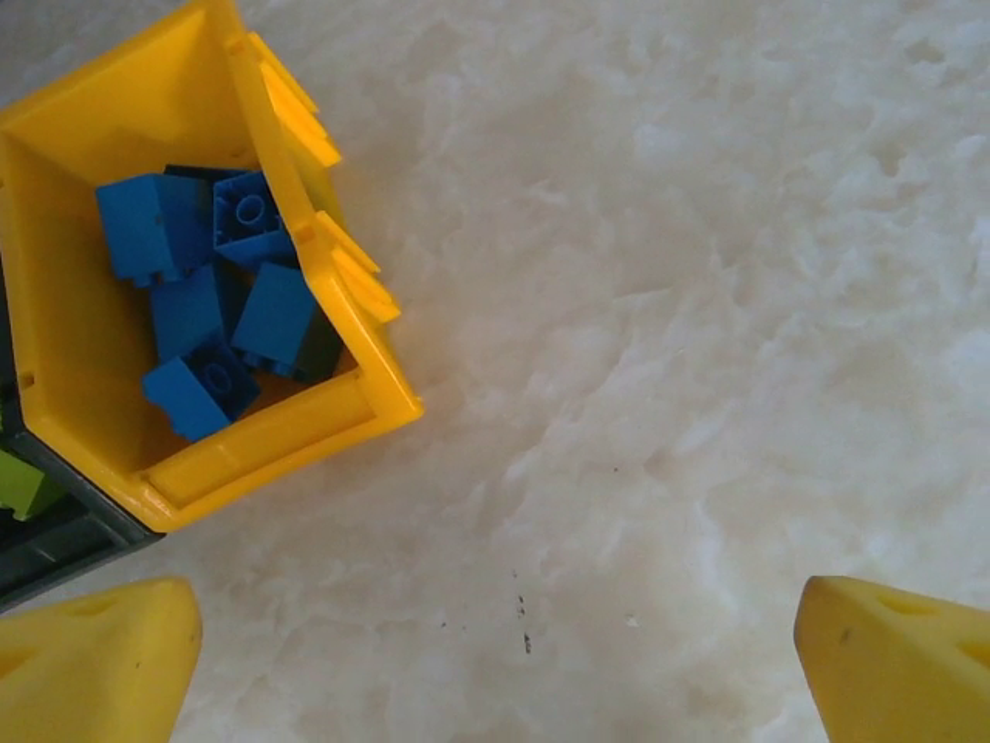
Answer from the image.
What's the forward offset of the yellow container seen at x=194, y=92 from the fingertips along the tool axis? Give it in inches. 8.7
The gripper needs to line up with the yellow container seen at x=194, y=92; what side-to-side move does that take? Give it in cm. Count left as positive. 13.1
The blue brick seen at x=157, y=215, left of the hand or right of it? left
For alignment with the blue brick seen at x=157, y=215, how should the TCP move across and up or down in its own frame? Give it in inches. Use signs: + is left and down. [5.4, -1.0]
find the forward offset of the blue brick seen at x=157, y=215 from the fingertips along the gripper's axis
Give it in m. 0.181
